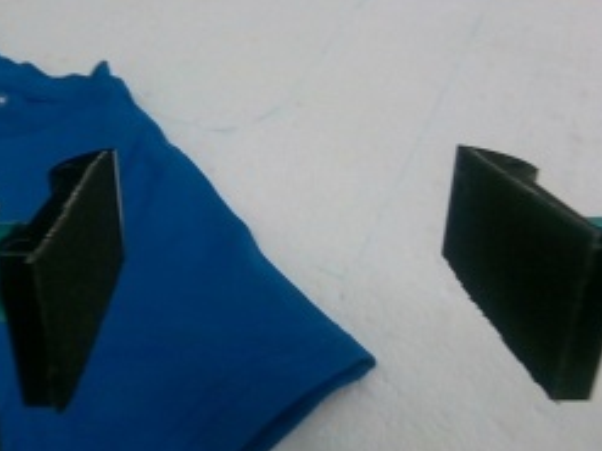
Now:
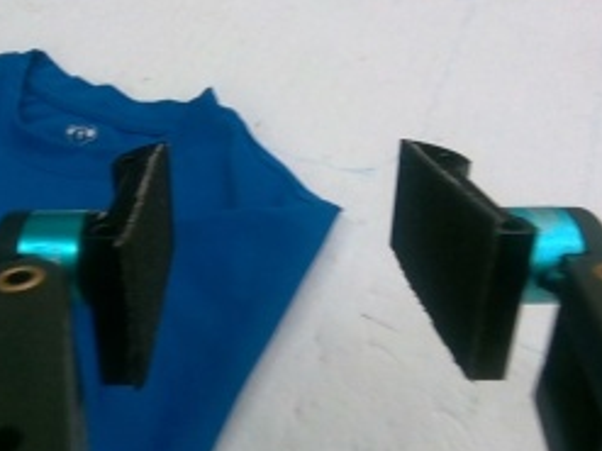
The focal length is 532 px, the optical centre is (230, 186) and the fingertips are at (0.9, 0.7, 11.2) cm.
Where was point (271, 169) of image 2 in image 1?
[142, 128]
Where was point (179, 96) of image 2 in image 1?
[83, 70]
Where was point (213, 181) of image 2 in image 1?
[90, 137]
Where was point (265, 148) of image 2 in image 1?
[144, 112]
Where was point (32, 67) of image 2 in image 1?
out of view
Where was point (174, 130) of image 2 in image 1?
[70, 98]
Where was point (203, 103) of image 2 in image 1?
[98, 74]
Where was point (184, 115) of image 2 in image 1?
[82, 86]
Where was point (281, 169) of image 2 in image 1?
[152, 128]
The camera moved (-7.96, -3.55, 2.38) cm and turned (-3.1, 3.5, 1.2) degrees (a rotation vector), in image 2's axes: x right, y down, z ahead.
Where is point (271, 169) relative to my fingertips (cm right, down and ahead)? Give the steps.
In image 1: (142, 128)
Lens distortion: small
Without the rotation = (142, 128) rotated by (3.1, -3.5, -1.2) degrees = (106, 100)
Parallax in x = 106 - 271 = -165 px
Pixels from centre = 106 - 230 = -124 px
Depth = (focal length * move right - pixels from centre * move ahead) / parallax = (532 * (-7.96) - (-124) * 2.38) / (-165) = (-4234.72 - (-295.12)) / (-165) = -3939.6 / (-165) = 23.9 cm
Right of the camera = (x - centre x) * depth / focal length = (271 - 230) * 23.9 / 532 = 1.8 cm
Down from the camera = (y - centre y) * depth / focal length = (169 - 186) * 23.9 / 532 = -0.8 cm
From the fingertips = (right, down, depth) - fingertips = (1.8, -0.8, 23.9) - (0.9, 0.7, 11.2) = (0.9, -1.5, 12.7) cm
Between the fingers? no
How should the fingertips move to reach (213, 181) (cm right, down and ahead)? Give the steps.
In image 1: (90, 137)
Lens distortion: small
Without the rotation = (90, 137) rotated by (3.1, -3.5, -1.2) degrees = (52, 110)
Parallax in x = 52 - 213 = -161 px
Pixels from centre = 52 - 230 = -178 px
Depth = (focal length * move right - pixels from centre * move ahead) / parallax = (532 * (-7.96) - (-178) * 2.38) / (-161) = (-4234.72 - (-423.64)) / (-161) = -3811.08 / (-161) = 23.7 cm
Right of the camera = (x - centre x) * depth / focal length = (213 - 230) * 23.7 / 532 = -0.8 cm
Down from the camera = (y - centre y) * depth / focal length = (181 - 186) * 23.7 / 532 = -0.2 cm
From the fingertips = (right, down, depth) - fingertips = (-0.8, -0.2, 23.7) - (0.9, 0.7, 11.2) = (-1.7, -0.9, 12.5) cm
Between the fingers? no
